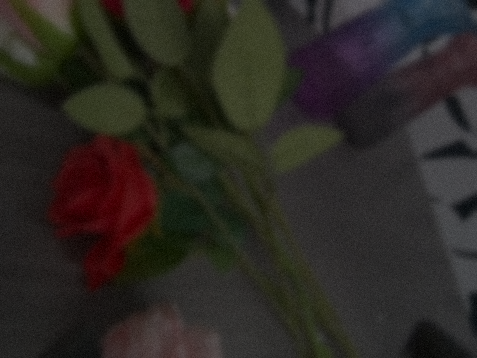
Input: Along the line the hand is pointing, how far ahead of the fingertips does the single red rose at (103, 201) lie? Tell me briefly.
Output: Roughly 3.3 inches ahead of the tips.
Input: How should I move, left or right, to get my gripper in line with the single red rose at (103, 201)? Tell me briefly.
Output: I'd say left.
